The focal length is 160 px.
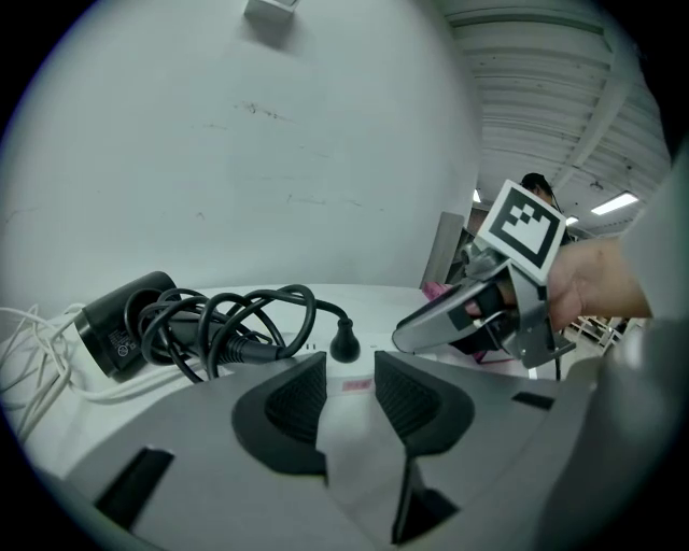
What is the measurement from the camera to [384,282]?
2.139 ft

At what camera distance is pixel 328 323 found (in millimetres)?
218

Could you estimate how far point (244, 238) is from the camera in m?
0.263

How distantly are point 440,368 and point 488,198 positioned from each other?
564.4cm

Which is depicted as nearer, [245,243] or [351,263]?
[245,243]

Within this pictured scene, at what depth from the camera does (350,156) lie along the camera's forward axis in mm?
335

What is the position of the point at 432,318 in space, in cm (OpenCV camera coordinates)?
(7.6, 3.8, 13.2)

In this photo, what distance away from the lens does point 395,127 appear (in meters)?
0.378

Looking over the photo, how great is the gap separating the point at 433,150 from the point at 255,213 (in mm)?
740

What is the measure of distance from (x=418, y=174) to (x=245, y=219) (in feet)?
1.990

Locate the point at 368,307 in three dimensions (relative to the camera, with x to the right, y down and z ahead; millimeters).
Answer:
(41, 58, 287)

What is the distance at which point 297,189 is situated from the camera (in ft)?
0.962

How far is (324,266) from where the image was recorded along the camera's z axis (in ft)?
1.351

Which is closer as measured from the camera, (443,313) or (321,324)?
(443,313)

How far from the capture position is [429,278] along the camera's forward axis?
2.981 feet

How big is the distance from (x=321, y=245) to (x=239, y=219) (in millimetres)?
188

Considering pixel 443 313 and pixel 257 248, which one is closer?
pixel 443 313

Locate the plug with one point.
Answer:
(345, 343)

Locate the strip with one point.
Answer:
(355, 379)
